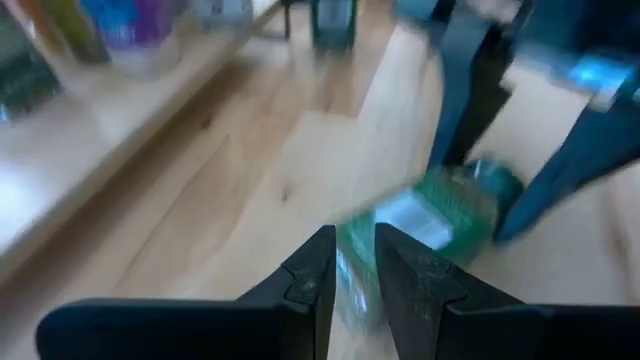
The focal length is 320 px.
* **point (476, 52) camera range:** 5.8 inches.
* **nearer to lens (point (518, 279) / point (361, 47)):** Point (518, 279).
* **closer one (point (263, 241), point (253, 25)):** Point (263, 241).
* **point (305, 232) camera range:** 7.7 inches.
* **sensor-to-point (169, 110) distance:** 8.5 inches.
